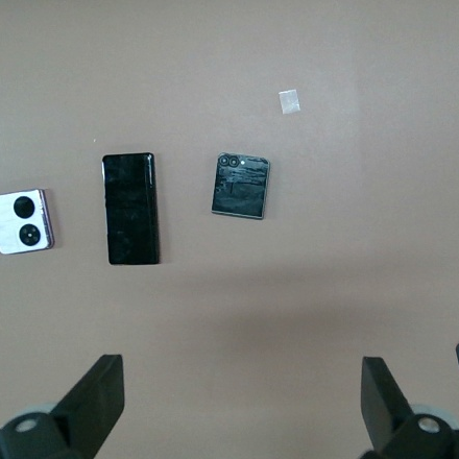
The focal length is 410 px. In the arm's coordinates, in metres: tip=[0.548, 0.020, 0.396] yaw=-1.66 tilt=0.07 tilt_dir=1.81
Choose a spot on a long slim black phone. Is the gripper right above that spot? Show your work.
Long slim black phone: at (130, 207)
Where the gripper would land: (281, 225)
Error right in the image ≈ -0.211 m
Error up in the image ≈ 0.030 m
Image right, in the arm's axes = (cos(yaw), sin(yaw)) = (cos(-1.66), sin(-1.66)) = (-0.089, -0.996)
Image up, in the arm's axes = (-sin(yaw), cos(yaw)) = (0.996, -0.089)
Move = error right · image right + error up · image up = -0.211 · (-0.089, -0.996) + 0.030 · (0.996, -0.089) = (0.049, 0.207) m
Target = tip + move = (0.548, 0.020) + (0.049, 0.207) = (0.597, 0.227) m
Distance to move = √(0.049² + 0.207²) = 0.213 m
Lined up (within 0.02 m)? 0.213 ≥ 0.02, so no
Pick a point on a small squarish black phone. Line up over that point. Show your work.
Small squarish black phone: at (242, 185)
Where the gripper would land: (281, 225)
Error right in the image ≈ -0.051 m
Error up in the image ≈ 0.058 m
Image right, in the arm's axes = (cos(yaw), sin(yaw)) = (cos(-1.66), sin(-1.66)) = (-0.089, -0.996)
Image up, in the arm's axes = (-sin(yaw), cos(yaw)) = (0.996, -0.089)
Move = error right · image right + error up · image up = -0.051 · (-0.089, -0.996) + 0.058 · (0.996, -0.089) = (0.062, 0.046) m
Target = tip + move = (0.548, 0.020) + (0.062, 0.046) = (0.610, 0.066) m
Distance to move = √(0.062² + 0.046²) = 0.077 m
Lined up before the move (within 0.02 m)? 0.077 ≥ 0.02, so no
